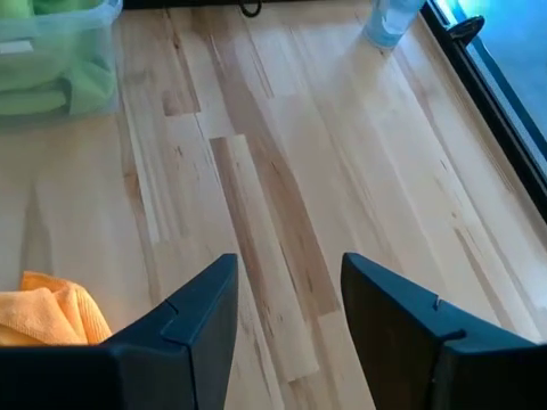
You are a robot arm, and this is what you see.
> depth from camera for pixel <90, 46>
(Unit: centimetres)
33.7 cm
> depth from camera for pixel <21, 212>
(Unit: centimetres)
36.2 cm
> depth from camera for pixel <484, 334>
(Unit: centimetres)
6.3 cm
> depth from camera for pixel <21, 283>
(Unit: centimetres)
33.5 cm
> depth from camera for pixel <252, 141>
(Unit: centimetres)
45.4 cm
> depth from camera for pixel <201, 330>
(Unit: centimetres)
6.2 cm
